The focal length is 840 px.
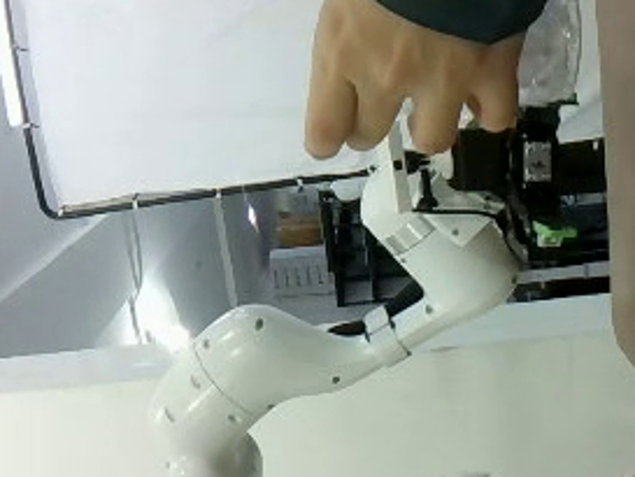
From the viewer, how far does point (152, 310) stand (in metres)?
4.54

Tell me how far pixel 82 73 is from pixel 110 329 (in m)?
1.77

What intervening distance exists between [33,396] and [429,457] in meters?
1.01

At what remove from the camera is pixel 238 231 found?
237.33 inches

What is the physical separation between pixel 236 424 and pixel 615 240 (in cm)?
49.4

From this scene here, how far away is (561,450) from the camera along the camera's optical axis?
6.226 feet

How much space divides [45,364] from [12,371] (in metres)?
0.10

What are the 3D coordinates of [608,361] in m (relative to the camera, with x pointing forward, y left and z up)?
(1.841, -0.681, -0.284)

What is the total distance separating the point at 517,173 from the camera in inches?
25.32

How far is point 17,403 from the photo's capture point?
79.75 inches

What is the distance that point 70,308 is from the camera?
351.9cm

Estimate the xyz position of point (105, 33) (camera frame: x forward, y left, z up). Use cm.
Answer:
(240.8, 64.3, 62.2)

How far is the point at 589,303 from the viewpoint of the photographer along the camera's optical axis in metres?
1.98

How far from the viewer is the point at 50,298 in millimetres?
3337

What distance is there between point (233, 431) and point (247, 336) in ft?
0.34

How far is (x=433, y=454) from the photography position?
6.313 feet

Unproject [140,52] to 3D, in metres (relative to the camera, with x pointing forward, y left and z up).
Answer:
(2.410, 0.532, 0.560)
